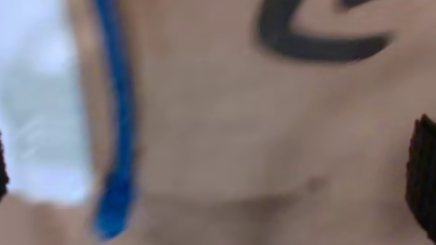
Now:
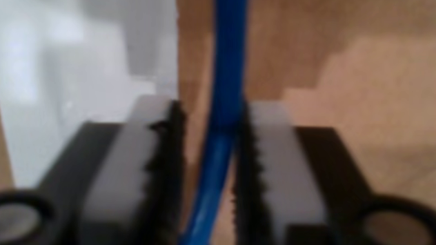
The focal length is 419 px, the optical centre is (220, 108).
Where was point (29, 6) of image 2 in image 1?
out of view
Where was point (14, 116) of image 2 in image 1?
out of view
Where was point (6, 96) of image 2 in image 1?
out of view
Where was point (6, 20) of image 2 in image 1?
out of view
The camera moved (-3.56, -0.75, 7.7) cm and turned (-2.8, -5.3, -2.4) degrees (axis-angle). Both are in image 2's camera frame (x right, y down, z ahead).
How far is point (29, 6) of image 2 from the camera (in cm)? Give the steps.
In image 1: out of view, so can't triangulate
Depth by eye ~ 15.7 cm
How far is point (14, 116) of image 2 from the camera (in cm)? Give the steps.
In image 1: out of view, so can't triangulate
Depth by eye ~ 17.7 cm
